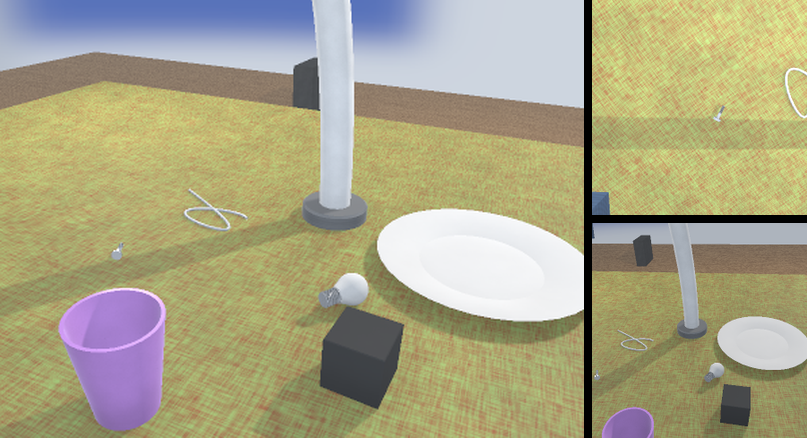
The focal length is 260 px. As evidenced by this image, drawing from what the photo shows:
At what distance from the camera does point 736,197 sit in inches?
17.01

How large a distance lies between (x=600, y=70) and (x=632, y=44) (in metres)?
0.068

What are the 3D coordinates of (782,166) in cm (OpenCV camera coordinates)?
(14.0, 9.8, 41.9)

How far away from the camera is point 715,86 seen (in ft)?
1.377

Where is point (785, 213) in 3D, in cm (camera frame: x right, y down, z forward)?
(14.8, 18.4, 42.6)

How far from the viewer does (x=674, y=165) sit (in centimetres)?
43.8

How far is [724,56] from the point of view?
1.359 feet

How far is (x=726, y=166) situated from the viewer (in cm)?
42.9

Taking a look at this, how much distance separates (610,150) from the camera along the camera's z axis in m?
0.447

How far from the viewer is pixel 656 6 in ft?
1.374

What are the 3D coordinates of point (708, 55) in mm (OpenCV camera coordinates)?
(15, -81, 417)

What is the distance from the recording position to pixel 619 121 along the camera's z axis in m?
0.441

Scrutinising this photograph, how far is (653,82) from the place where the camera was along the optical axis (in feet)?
1.409
